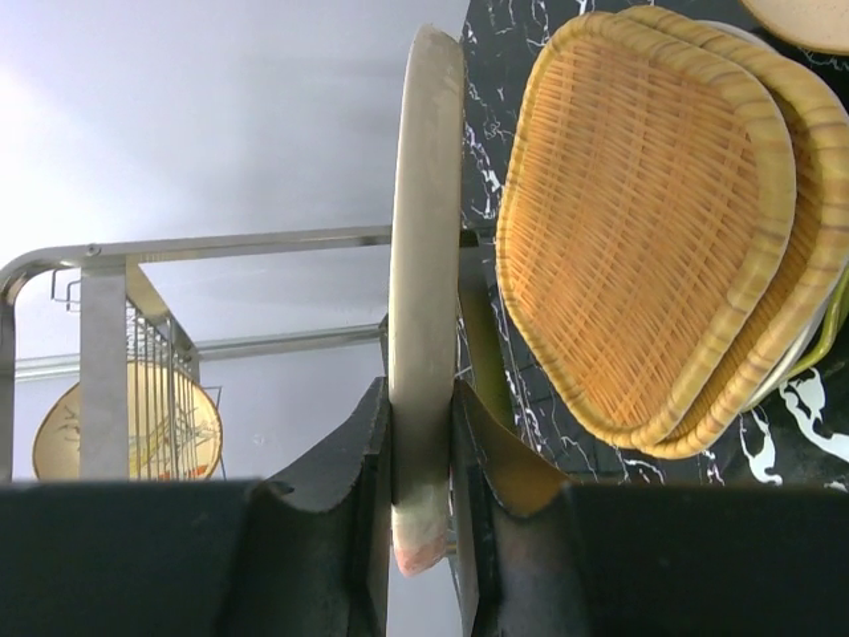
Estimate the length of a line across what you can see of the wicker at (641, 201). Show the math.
Physical span ~ 19.5 cm
Edge pixels: (562, 396), (703, 50)
Span in the image = sqrt((703 - 562)**2 + (396 - 50)**2) = 374 px
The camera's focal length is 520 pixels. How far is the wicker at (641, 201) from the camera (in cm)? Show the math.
Distance from the camera = focal length * physical span / span in the image = 520 * 19.5 / 374 = 27.1 cm
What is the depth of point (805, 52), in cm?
22.1
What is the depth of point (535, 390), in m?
0.498
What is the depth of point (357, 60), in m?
0.582
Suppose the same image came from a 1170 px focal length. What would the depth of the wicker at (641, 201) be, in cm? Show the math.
Distance from the camera = focal length * physical span / span in the image = 1170 * 19.5 / 374 = 61.0 cm
